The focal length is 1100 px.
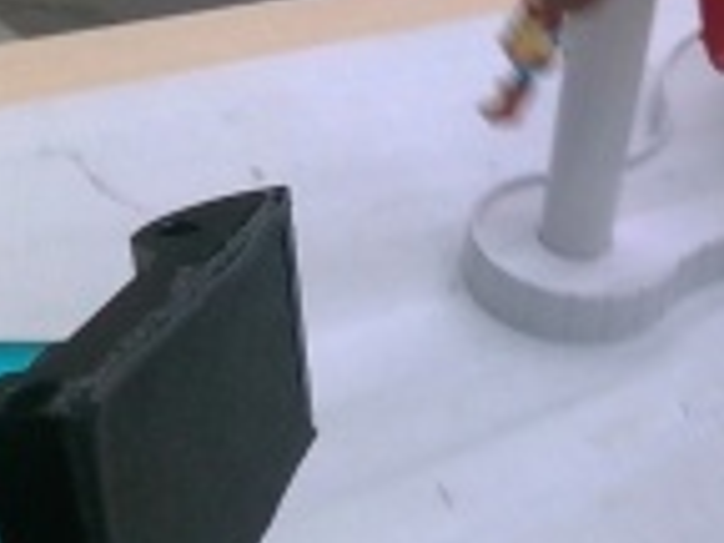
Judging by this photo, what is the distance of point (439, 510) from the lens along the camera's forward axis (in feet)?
0.778

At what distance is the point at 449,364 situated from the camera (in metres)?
0.272

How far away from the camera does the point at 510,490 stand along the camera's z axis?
0.242 metres

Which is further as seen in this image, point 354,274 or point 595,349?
point 354,274

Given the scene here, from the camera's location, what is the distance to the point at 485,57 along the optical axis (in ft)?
1.320

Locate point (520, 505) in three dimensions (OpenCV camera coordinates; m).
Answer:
(0.035, 0.051, 0.238)

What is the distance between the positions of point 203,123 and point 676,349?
0.166 meters

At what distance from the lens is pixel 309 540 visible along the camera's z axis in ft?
0.760

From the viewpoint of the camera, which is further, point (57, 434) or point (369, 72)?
point (369, 72)

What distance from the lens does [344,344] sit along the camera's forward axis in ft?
0.914

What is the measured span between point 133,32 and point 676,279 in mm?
216

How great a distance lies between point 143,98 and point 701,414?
0.673 ft

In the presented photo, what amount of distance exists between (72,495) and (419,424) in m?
0.188

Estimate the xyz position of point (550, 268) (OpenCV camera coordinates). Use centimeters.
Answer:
(4.9, -0.1, 28.1)

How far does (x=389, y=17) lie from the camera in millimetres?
426

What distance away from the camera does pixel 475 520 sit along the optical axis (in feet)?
0.772

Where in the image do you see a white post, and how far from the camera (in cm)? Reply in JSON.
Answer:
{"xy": [605, 57], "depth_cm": 25.2}
